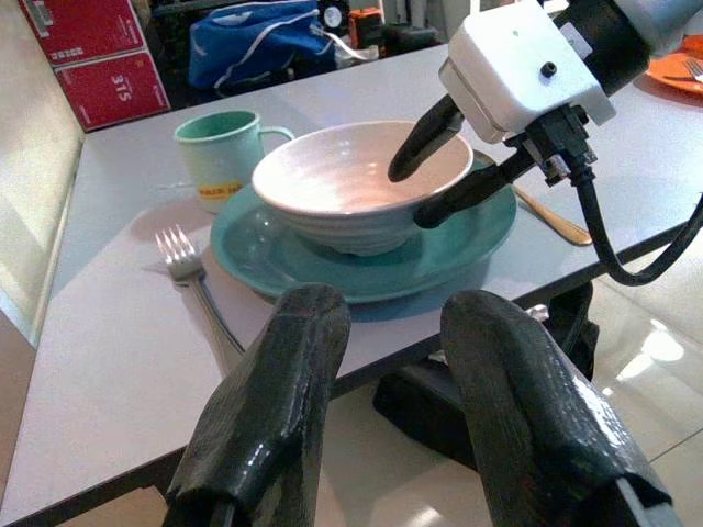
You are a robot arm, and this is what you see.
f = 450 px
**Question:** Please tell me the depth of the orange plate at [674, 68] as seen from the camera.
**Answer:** 578 millimetres

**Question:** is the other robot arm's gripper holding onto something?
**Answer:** Yes, the rim of a bowl.

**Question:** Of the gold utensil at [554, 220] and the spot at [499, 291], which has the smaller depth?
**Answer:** the spot at [499, 291]

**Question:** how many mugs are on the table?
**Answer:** There is one mug.

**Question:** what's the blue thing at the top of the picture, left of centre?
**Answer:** It's a blue fabric bag with white trim.

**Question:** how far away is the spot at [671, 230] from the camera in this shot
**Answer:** 333 millimetres

